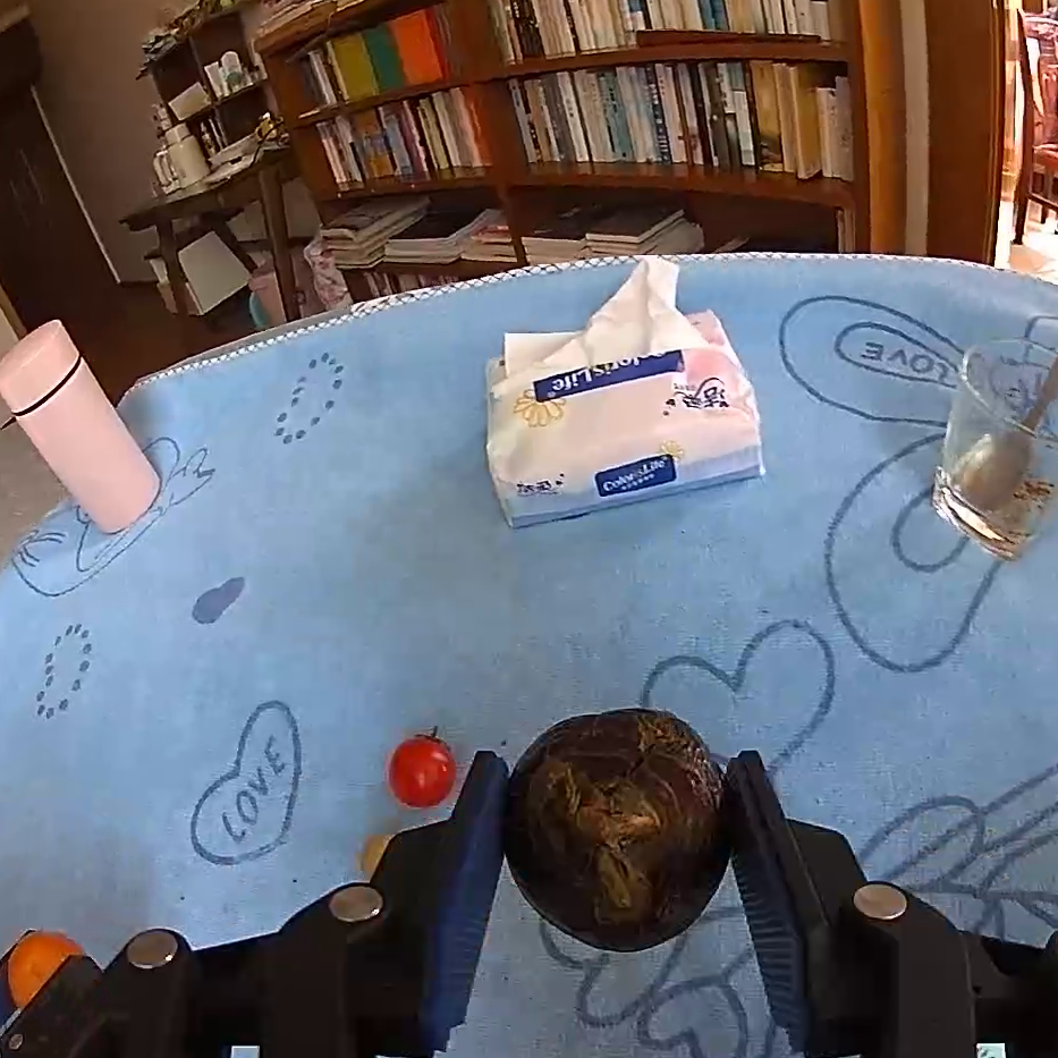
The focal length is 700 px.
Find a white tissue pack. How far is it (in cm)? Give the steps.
Pixel: (634, 405)
Opposite edges: (487, 413), (737, 359)
Span in pixels = √((737 − 487)² + (413 − 359)²) = 256 px
True span ≈ 12.2 cm
Depth = focal length × true span ÷ span in pixels = 700 × 12.2 ÷ 256 = 33.4 cm
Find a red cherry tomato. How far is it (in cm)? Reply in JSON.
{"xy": [421, 773], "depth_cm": 24.9}
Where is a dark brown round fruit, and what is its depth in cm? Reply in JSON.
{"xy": [616, 849], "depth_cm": 10.4}
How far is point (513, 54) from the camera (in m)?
1.107
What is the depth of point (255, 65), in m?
1.565
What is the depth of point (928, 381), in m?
0.346
